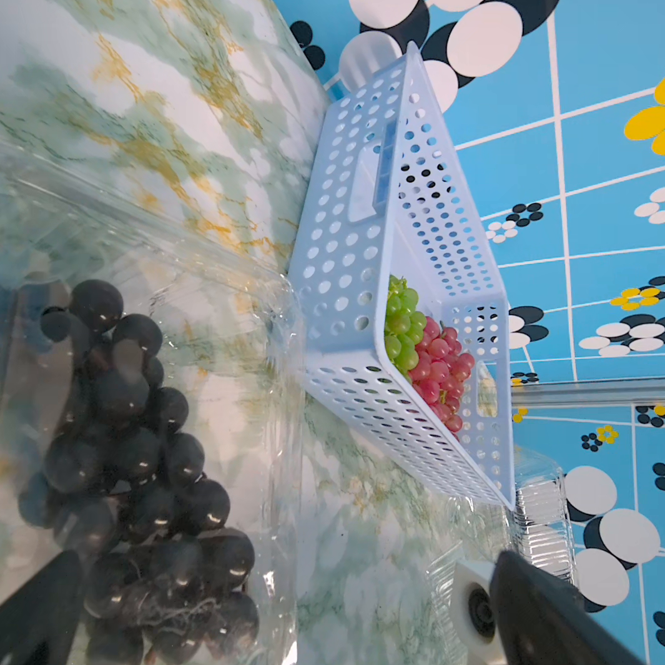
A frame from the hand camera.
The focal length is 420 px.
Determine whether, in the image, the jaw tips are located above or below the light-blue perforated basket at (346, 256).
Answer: Below.
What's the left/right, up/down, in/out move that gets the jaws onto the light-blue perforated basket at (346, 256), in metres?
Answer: Right: 0.04 m / up: 0.01 m / forward: 0.19 m.
